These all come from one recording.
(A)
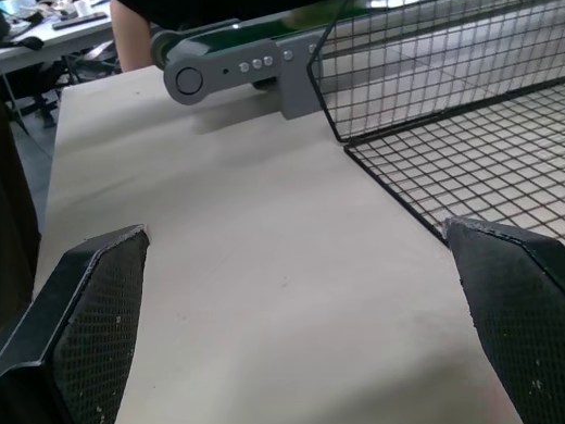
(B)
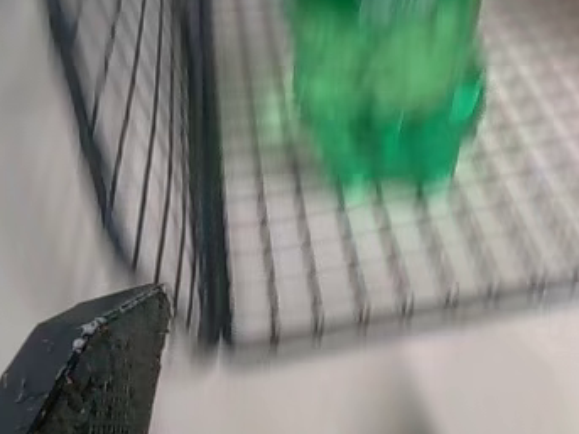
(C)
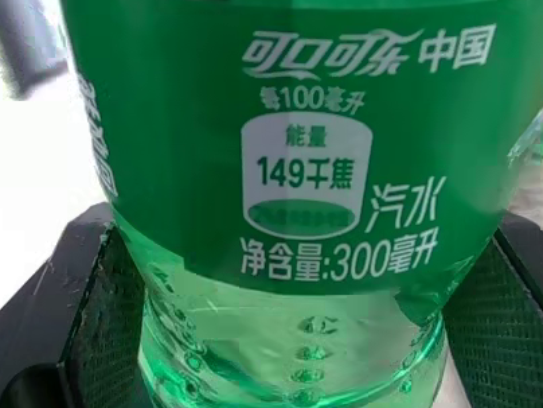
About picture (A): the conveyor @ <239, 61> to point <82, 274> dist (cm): 32
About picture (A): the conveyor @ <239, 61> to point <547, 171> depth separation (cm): 8
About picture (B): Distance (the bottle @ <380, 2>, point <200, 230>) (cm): 9
